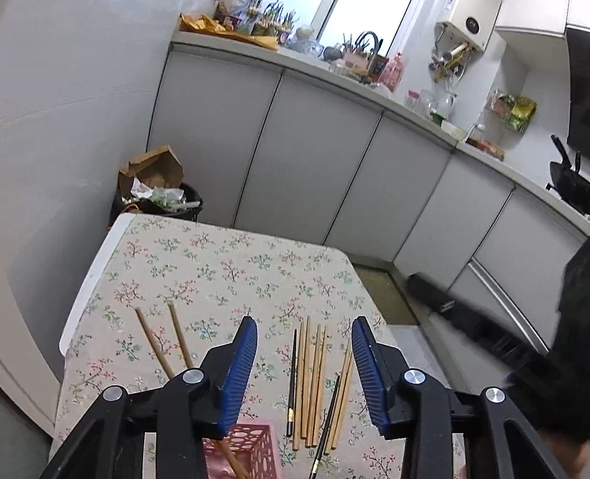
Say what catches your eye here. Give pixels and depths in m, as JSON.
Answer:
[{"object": "pink basket", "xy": [256, 458], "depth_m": 0.226}]

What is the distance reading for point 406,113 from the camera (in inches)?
36.90

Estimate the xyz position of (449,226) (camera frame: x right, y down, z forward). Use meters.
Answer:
(0.649, -0.063, 1.043)

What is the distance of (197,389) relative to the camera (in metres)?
0.073

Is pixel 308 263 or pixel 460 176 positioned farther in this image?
pixel 460 176

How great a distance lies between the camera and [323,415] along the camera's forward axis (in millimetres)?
340

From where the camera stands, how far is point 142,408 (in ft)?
0.214

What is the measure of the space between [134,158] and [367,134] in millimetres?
816

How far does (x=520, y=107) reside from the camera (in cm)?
107.9

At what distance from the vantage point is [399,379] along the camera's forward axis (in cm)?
7.8

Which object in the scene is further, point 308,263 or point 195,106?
point 195,106

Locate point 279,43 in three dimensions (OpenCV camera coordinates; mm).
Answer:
(-96, -1057, 1222)

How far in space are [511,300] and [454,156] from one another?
2.248 ft

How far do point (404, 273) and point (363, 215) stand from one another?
365 mm

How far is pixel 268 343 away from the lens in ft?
1.397

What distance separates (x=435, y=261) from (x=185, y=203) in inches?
39.07

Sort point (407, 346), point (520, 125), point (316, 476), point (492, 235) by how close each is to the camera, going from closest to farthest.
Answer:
point (316, 476)
point (492, 235)
point (407, 346)
point (520, 125)

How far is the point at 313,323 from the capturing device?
49.8 centimetres
